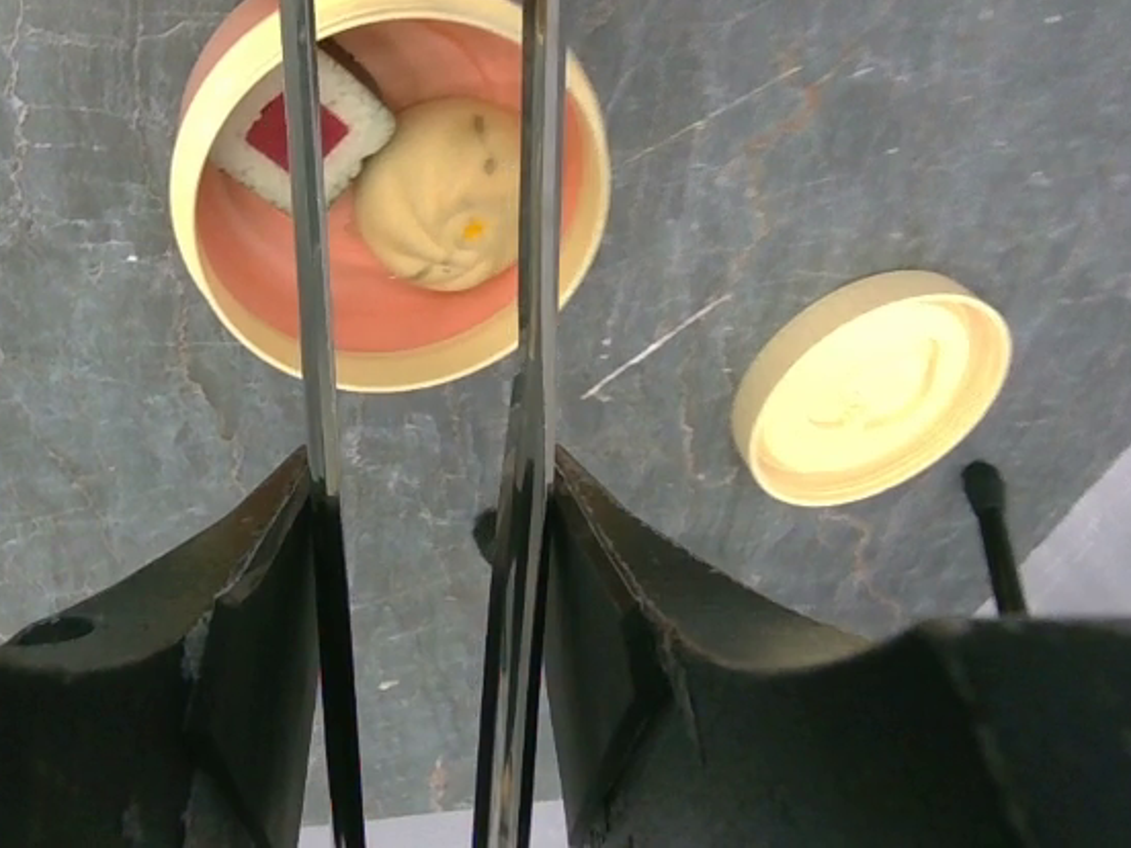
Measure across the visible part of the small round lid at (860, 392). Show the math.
Real size: about 11.4 cm
Endpoints: (753, 473), (982, 301)
Size in the image = sqrt((982 - 753)^2 + (473 - 301)^2) = 286 px
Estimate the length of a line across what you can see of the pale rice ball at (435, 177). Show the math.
Real size: about 5.4 cm
Endpoints: (435, 101), (435, 289)
Size in the image = 289 - 101 = 188 px
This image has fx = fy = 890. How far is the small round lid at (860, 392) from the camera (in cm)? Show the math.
Depth = focal length * real size / size in the image = 890 * 11.4 / 286 = 35.5 cm
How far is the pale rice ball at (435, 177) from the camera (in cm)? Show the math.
Depth = focal length * real size / size in the image = 890 * 5.4 / 188 = 25.6 cm
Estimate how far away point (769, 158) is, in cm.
30.7
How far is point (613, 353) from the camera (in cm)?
34.7
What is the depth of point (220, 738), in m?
0.070
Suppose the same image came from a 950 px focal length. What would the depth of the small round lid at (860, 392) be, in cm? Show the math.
Depth = focal length * real size / size in the image = 950 * 11.4 / 286 = 37.9 cm
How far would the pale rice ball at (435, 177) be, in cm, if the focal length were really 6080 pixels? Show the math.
Depth = focal length * real size / size in the image = 6080 * 5.4 / 188 = 174.6 cm
